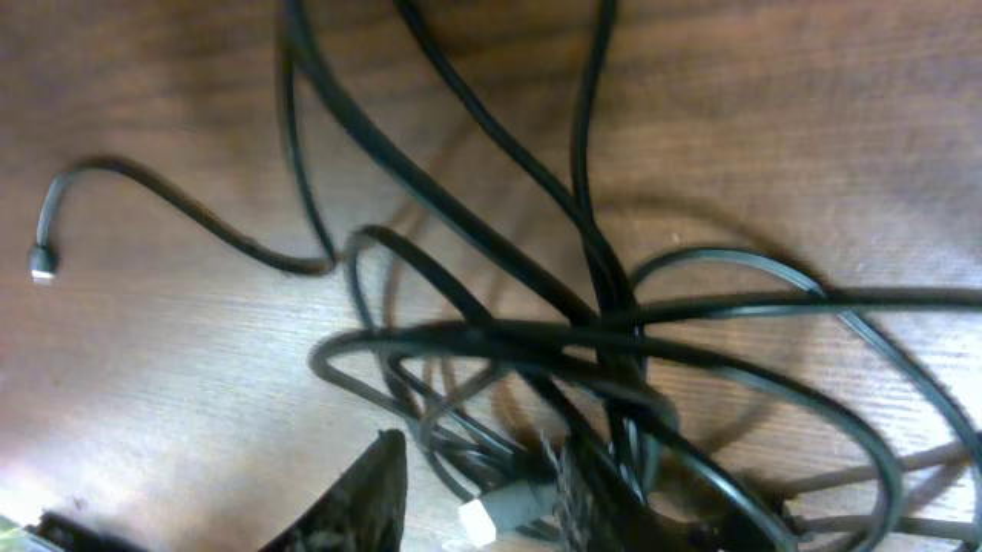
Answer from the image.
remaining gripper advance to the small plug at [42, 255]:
17.0 cm
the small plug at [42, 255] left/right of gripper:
left
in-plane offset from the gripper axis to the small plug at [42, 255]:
left by 23.8 cm; down by 2.9 cm
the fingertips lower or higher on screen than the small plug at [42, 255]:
lower
